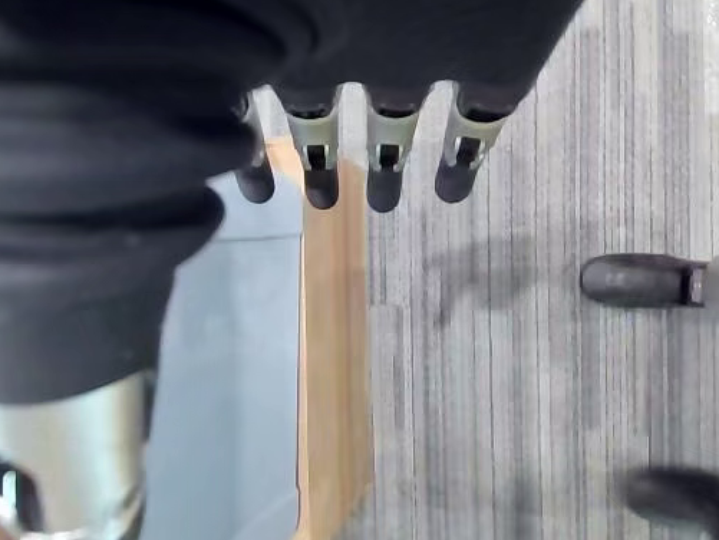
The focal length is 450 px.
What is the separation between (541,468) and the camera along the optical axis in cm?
63.0

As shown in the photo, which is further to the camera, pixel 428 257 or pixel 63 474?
pixel 428 257

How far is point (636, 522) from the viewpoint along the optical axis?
0.601 metres

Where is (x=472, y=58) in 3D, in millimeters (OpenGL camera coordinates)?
(21, 39, -83)

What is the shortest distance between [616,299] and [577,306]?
0.188ft

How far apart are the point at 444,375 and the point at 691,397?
296 millimetres

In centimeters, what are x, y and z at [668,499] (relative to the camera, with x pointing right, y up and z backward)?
(36.5, -27.1, -56.3)

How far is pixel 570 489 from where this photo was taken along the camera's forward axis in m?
0.622

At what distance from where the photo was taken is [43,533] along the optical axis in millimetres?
72

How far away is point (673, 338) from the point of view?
0.589 m

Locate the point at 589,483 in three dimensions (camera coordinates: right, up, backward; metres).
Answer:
(0.299, -0.278, -0.616)

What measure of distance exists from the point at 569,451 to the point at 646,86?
1.567 feet

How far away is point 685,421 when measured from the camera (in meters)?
0.589

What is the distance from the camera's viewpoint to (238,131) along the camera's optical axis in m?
0.062

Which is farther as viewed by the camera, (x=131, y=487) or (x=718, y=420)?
(x=718, y=420)

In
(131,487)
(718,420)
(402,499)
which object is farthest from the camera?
(402,499)

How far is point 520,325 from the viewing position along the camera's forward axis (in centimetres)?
63.6

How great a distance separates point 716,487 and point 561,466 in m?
0.171

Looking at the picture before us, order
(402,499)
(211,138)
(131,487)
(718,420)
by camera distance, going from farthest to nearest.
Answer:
(402,499), (718,420), (131,487), (211,138)

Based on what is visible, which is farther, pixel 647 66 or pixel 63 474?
pixel 647 66

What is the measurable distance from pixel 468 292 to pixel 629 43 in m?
0.371

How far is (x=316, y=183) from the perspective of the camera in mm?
179

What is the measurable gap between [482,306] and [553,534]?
0.315 metres
